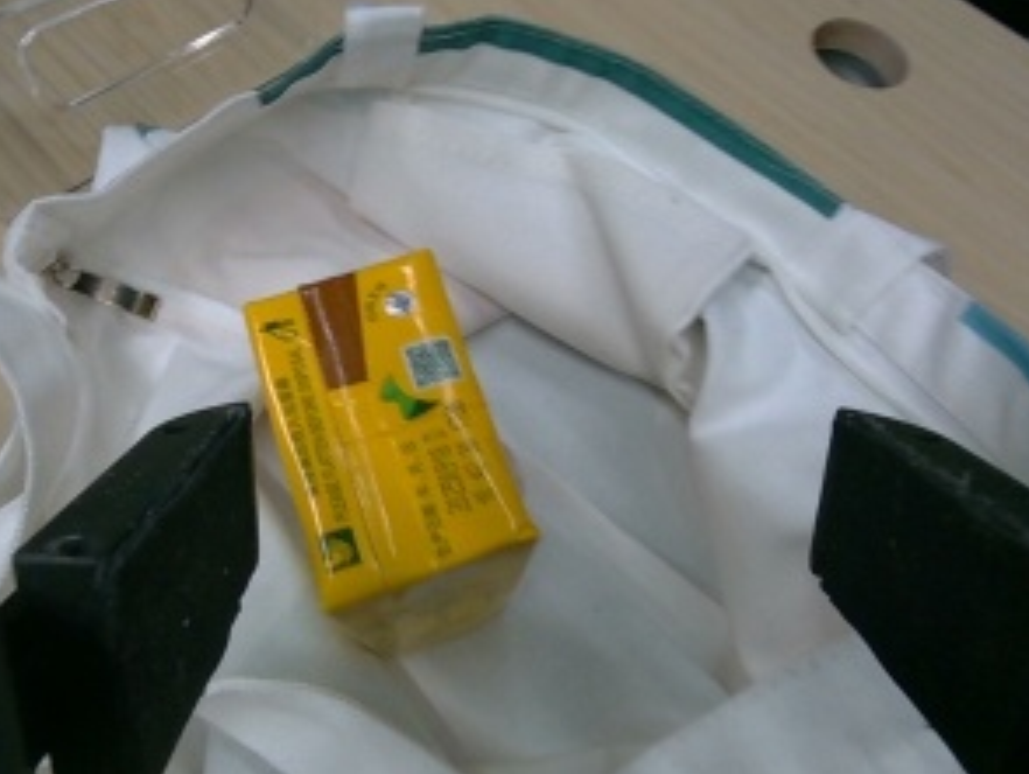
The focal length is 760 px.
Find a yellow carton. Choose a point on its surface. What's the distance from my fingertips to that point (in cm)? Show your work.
Where the fingertips would meet: pixel (521, 433), depth: about 11.2 cm
Yellow carton: pixel (393, 443), depth: about 13.9 cm
Ahead = object depth - fingertip depth = 13.9 - 11.2 = 2.7 cm
Right of the fingertips: about -2.1 cm
Down from the fingertips: about 0.3 cm
Total distance = sqrt(ahead^2 + right^2 + down^2) = sqrt(2.7^2 + (-2.1)^2 + 0.3^2) = 3.4 cm
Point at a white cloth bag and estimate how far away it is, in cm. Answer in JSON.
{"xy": [596, 320], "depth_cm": 25.1}
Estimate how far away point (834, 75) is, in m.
0.367
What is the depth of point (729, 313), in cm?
22.4
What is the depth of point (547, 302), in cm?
25.6
